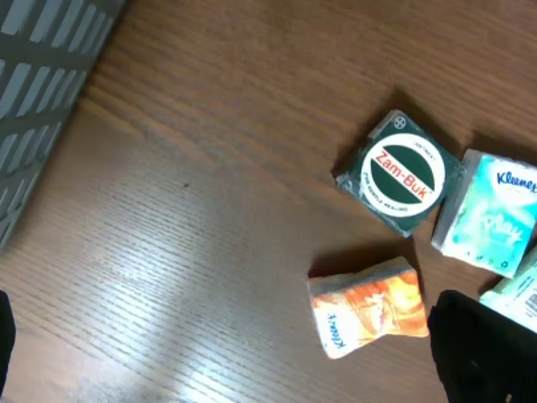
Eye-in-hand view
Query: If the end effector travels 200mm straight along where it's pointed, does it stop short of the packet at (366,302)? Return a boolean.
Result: False
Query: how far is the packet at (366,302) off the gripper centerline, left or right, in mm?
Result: Right: 101mm
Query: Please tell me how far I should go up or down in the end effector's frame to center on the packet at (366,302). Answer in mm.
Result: Down: 138mm
